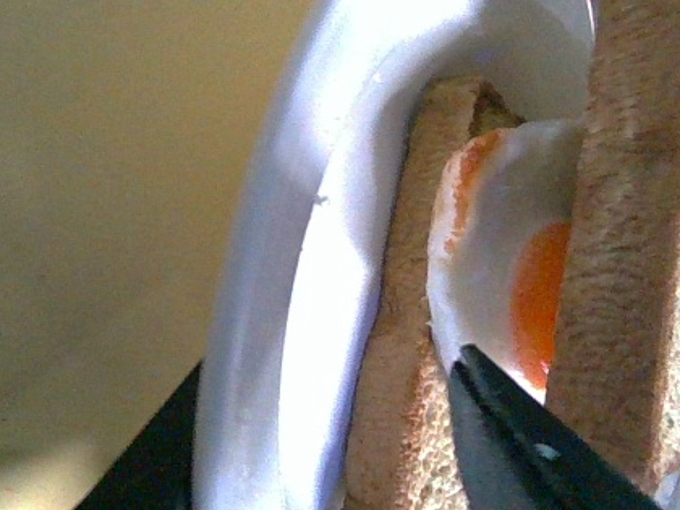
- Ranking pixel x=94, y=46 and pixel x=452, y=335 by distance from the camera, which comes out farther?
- pixel x=452, y=335
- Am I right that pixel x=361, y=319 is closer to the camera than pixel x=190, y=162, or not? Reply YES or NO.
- NO
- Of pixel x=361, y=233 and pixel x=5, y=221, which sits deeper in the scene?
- pixel x=361, y=233
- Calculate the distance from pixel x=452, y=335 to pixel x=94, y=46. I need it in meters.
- 0.089 metres
